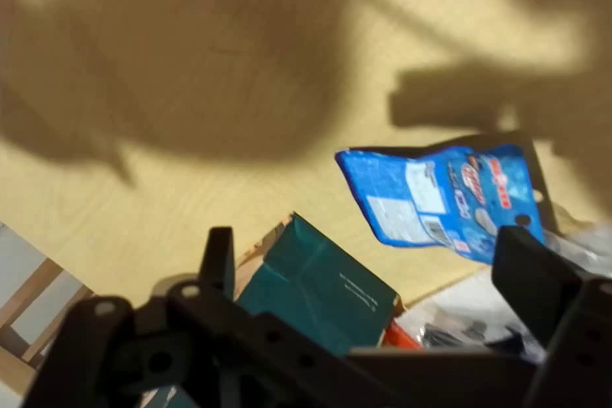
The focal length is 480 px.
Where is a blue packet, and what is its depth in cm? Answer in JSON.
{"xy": [439, 199], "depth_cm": 28.2}
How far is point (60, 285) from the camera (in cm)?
128.0
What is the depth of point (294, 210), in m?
0.382
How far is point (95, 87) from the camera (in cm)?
38.7
